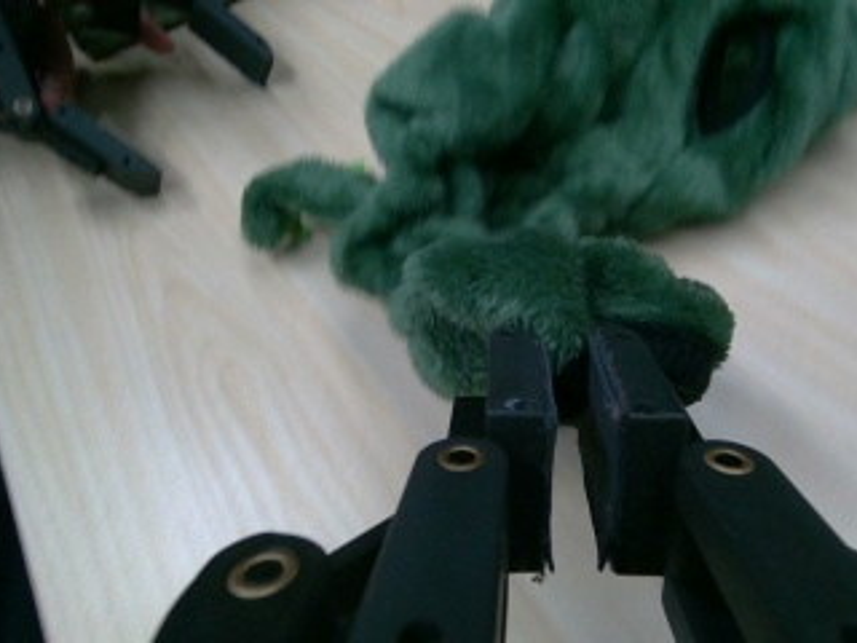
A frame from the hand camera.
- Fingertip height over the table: 0.064 metres.
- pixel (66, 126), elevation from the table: 0.039 metres.
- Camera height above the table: 0.161 metres.
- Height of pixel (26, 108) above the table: 0.047 metres.
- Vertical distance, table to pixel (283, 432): 0.000 metres.
